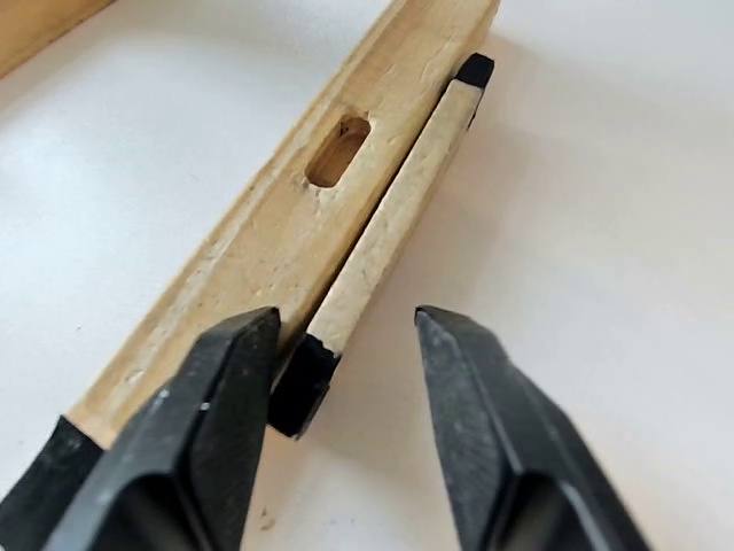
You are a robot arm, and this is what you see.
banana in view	No
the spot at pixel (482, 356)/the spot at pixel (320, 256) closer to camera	The spot at pixel (482, 356)
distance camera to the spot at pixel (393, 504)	96mm
